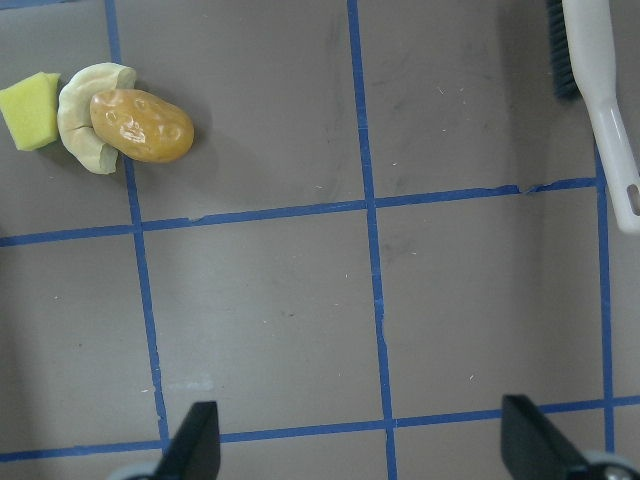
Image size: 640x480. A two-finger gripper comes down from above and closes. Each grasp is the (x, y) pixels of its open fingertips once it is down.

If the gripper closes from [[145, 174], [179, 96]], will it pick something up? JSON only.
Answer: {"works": true}

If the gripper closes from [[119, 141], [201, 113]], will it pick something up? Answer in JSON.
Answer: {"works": false, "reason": "finger_hits_object"}

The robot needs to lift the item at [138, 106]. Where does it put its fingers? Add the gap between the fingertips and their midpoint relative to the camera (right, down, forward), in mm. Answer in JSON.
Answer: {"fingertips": [[146, 172], [148, 82]], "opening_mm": 86, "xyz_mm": [-170, -111, 452]}

